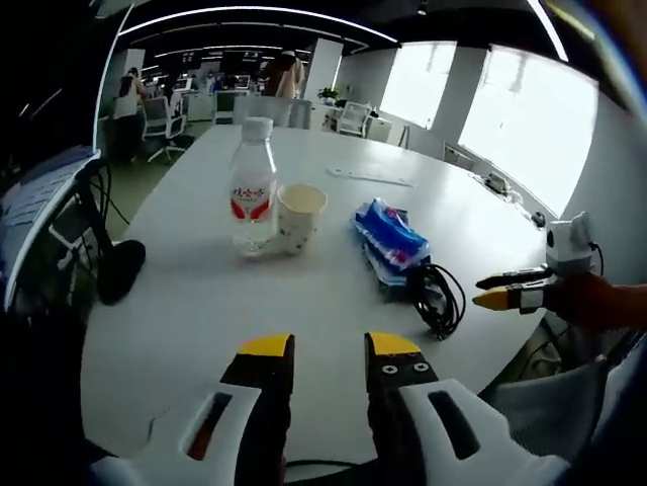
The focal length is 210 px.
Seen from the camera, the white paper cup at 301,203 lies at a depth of 0.303 meters.
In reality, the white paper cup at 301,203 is 0.051 meters wide.
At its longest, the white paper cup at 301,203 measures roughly 0.095 meters.
